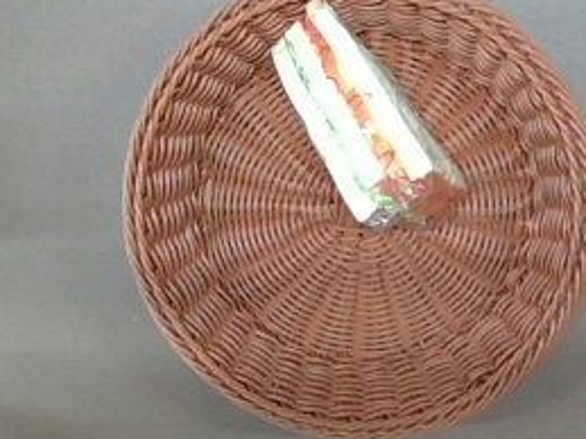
deeper of the spot at (471, 64) and the spot at (148, 331) = spot at (148, 331)
farther from lens, the spot at (417, 7) or the spot at (26, 428) = spot at (26, 428)
Euclidean distance the spot at (240, 240) to the basket seen at (254, 363) (cm) = 8.2
